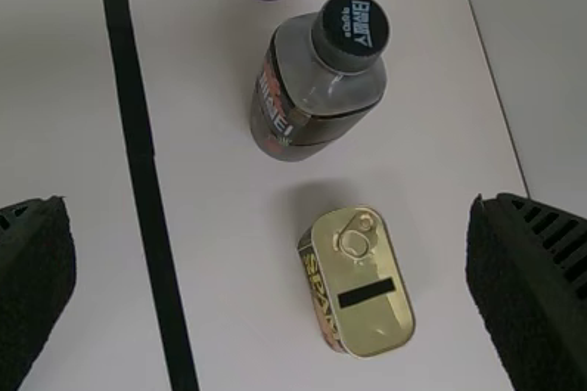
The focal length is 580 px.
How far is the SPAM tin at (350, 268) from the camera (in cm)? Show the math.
Physical size: about 10.1 cm
Endpoints: (331, 211), (379, 355)
Size in the image = sqrt((379 - 331)^2 + (355 - 211)^2) = 152 px
Depth = focal length * physical size / size in the image = 580 * 10.1 / 152 = 38.5 cm
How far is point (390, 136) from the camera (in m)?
0.480
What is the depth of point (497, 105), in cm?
51.6
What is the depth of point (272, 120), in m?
0.380
